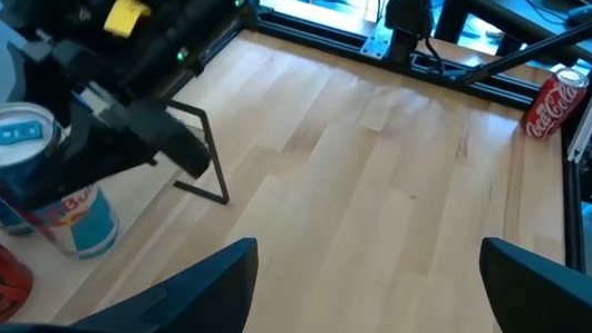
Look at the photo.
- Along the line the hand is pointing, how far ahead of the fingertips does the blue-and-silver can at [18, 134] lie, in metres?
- 0.120 m.
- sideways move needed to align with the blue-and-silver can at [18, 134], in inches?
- Left: 8.0 in.
